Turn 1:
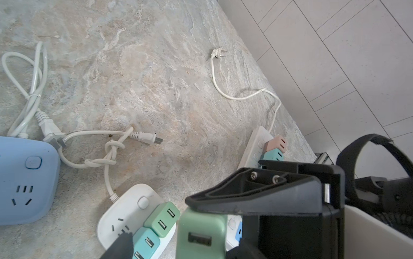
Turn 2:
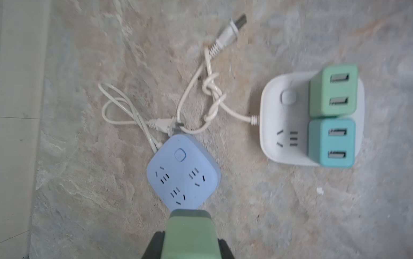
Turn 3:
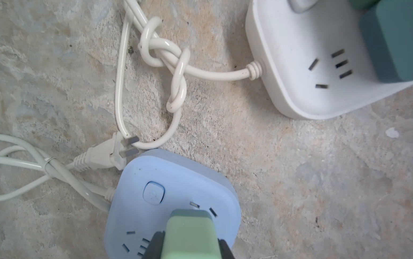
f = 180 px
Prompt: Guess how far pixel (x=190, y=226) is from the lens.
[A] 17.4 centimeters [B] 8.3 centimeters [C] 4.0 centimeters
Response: [B]

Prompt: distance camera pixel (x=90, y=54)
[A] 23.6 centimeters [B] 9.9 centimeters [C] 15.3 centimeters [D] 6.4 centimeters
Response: [C]

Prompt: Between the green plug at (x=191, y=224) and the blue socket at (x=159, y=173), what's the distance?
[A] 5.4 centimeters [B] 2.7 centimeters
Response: [A]

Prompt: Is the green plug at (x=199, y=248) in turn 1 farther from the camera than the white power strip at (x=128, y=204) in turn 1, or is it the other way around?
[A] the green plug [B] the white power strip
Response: [B]

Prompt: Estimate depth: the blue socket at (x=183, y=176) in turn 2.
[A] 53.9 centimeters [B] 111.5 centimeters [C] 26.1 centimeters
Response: [C]

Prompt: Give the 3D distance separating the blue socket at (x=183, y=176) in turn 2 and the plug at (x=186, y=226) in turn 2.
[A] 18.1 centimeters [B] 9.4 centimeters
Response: [A]

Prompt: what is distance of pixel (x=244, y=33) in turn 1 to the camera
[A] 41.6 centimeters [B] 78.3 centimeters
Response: [B]

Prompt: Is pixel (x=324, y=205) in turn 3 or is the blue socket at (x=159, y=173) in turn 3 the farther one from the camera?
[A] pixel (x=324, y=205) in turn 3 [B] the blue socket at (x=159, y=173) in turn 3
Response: [A]

